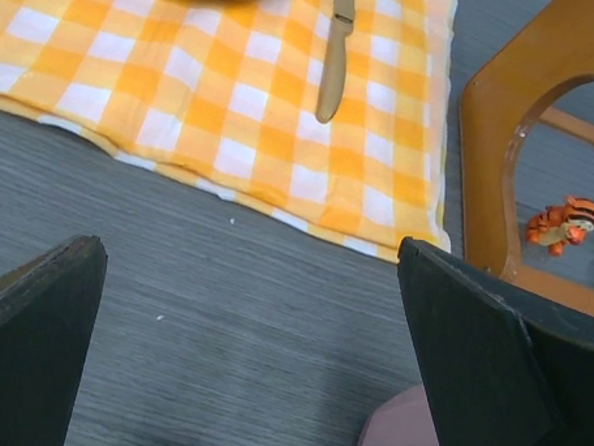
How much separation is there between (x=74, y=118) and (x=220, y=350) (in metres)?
0.151

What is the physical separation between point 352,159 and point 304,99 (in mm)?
56

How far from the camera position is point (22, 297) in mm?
96

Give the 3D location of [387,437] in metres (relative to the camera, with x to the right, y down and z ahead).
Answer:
(0.040, 0.095, 0.236)

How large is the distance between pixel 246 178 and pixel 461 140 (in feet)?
0.645

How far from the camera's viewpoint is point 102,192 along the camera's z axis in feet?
0.920

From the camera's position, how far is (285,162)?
0.330m

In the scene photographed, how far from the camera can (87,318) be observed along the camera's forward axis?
13.5cm

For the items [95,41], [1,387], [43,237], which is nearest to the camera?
[1,387]

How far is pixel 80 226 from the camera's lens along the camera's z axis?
0.268 meters

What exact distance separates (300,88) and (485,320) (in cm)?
29.3

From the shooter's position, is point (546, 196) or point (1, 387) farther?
point (546, 196)

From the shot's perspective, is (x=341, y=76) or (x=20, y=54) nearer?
(x=20, y=54)

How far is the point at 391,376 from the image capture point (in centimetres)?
30.7

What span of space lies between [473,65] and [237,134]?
26.1cm

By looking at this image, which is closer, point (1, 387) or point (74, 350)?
point (1, 387)

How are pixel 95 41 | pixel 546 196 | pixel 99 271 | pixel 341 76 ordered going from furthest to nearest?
pixel 546 196 → pixel 341 76 → pixel 95 41 → pixel 99 271

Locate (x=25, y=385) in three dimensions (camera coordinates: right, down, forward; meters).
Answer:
(-0.053, 0.032, 0.098)

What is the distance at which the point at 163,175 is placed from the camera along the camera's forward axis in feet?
0.977

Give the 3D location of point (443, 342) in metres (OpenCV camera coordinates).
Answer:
(0.033, 0.027, 0.120)

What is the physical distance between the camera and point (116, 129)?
286mm

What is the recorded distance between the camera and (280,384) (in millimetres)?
278

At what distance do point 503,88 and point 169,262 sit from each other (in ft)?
0.900
